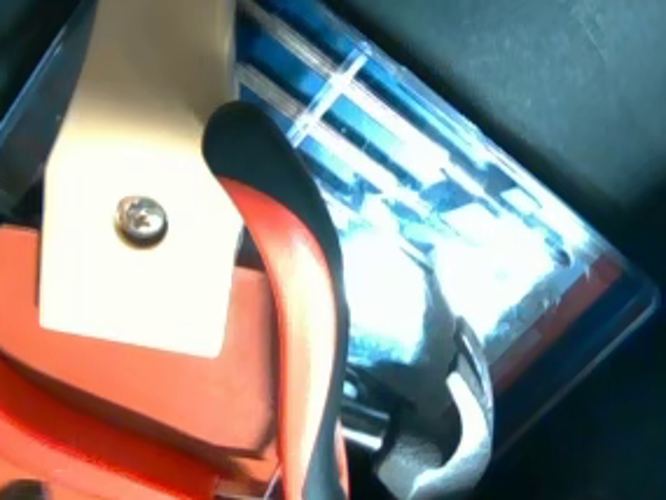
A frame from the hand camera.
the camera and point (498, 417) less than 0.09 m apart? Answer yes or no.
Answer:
no
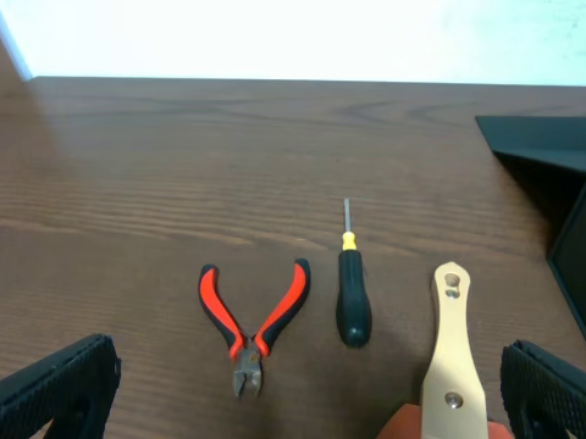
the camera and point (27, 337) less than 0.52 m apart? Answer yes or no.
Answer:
yes
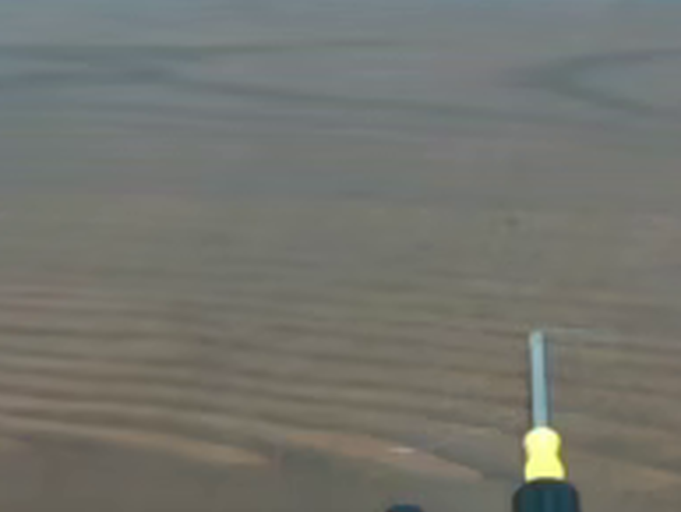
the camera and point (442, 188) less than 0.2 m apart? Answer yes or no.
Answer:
no
